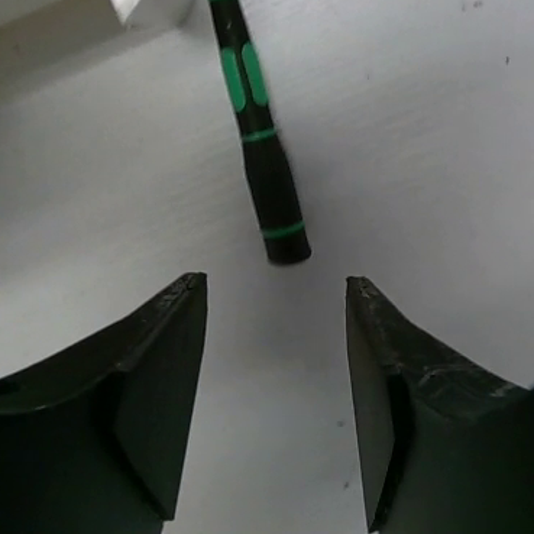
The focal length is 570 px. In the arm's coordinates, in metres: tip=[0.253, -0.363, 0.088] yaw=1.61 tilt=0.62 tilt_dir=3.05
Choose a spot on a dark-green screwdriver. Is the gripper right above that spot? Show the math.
Dark-green screwdriver: pixel (268, 171)
Spot straight below the gripper: (266, 225)
Gap right in the picture ~ 0.002 m
Gap up in the picture ~ 0.020 m
Picture right, in the arm's axes = (cos(yaw), sin(yaw)) = (cos(1.61), sin(1.61)) = (-0.039, 0.999)
Picture up, in the arm's axes = (-sin(yaw), cos(yaw)) = (-0.999, -0.039)
Move = gap right * picture right + gap up * picture up = 0.002 * (-0.039, 0.999) + 0.020 * (-0.999, -0.039) = (-0.020, 0.001) m
Target = tip + move = (0.253, -0.363) + (-0.020, 0.001) = (0.233, -0.362) m
Length of the move = sqrt((-0.020)**2 + 0.001**2) = 0.02002 m
Lined up (within 0.02 m)? 0.02002 >= 0.02, so no
